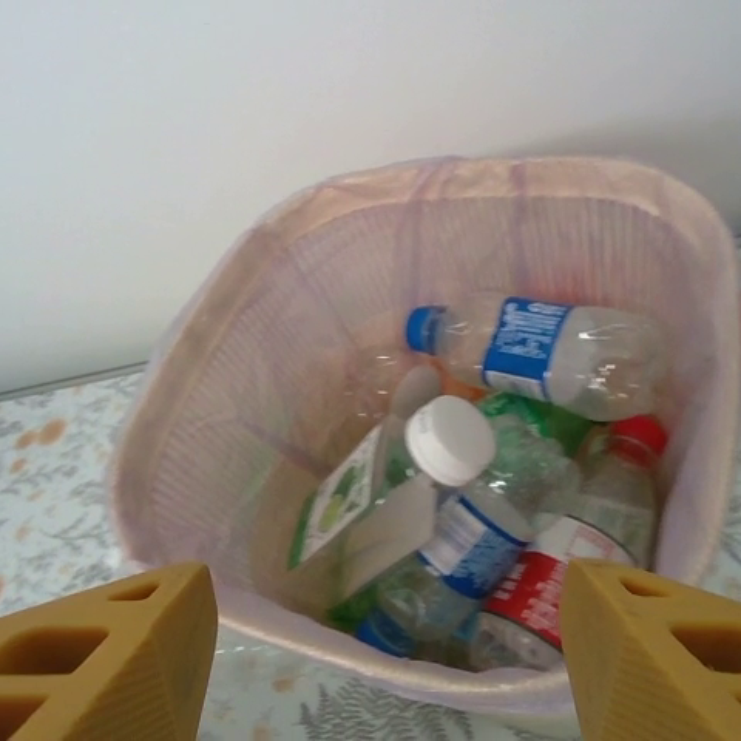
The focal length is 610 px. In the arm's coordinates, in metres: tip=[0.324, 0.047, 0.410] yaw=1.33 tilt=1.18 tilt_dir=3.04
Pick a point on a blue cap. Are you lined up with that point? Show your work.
Blue cap: pixel (422, 323)
Where the gripper would land if lowered vertically: (504, 718)
Gap right in the image ≈ -0.037 m
Gap up in the image ≈ 0.244 m
Image right, in the arm's axes = (cos(yaw), sin(yaw)) = (cos(1.33), sin(1.33)) = (0.238, 0.971)
Image up, in the arm's axes = (-sin(yaw), cos(yaw)) = (-0.971, 0.238)
Move = gap right * image right + gap up * image up = -0.037 * (0.238, 0.971) + 0.244 * (-0.971, 0.238) = (-0.246, 0.022) m
New position = tip + move = (0.324, 0.047) + (-0.246, 0.022) = (0.078, 0.069) m
Length of the move = sqrt((-0.246)^2 + 0.022^2) = 0.247 m
Lined up (within 0.02 m)? 0.247 >= 0.02, so no
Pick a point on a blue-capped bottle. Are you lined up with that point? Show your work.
Blue-capped bottle: pixel (593, 362)
Where the gripper would land if lowered vertically: (504, 718)
Gap right in the image ≈ 0.057 m
Gap up in the image ≈ 0.172 m
Image right, in the arm's axes = (cos(yaw), sin(yaw)) = (cos(1.33), sin(1.33)) = (0.238, 0.971)
Image up, in the arm's axes = (-sin(yaw), cos(yaw)) = (-0.971, 0.238)
Move = gap right * image right + gap up * image up = 0.057 * (0.238, 0.971) + 0.172 * (-0.971, 0.238) = (-0.153, 0.096) m
New position = tip + move = (0.324, 0.047) + (-0.153, 0.096) = (0.171, 0.143) m
Length of the move = sqrt((-0.153)^2 + 0.096^2) = 0.181 m
Lined up (within 0.02 m)? 0.181 >= 0.02, so no
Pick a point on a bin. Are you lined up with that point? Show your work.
Bin: pixel (230, 436)
Where the gripper would land if lowered vertically: (504, 718)
Gap right in the image ≈ -0.141 m
Gap up in the image ≈ 0.155 m
Image right, in the arm's axes = (cos(yaw), sin(yaw)) = (cos(1.33), sin(1.33)) = (0.238, 0.971)
Image up, in the arm's axes = (-sin(yaw), cos(yaw)) = (-0.971, 0.238)
Move = gap right * image right + gap up * image up = -0.141 * (0.238, 0.971) + 0.155 * (-0.971, 0.238) = (-0.184, -0.100) m
New position = tip + move = (0.324, 0.047) + (-0.184, -0.100) = (0.140, -0.053) m
Length of the move = sqrt((-0.184)^2 + (-0.100)^2) = 0.209 m
Lined up (within 0.02 m)? 0.209 >= 0.02, so no
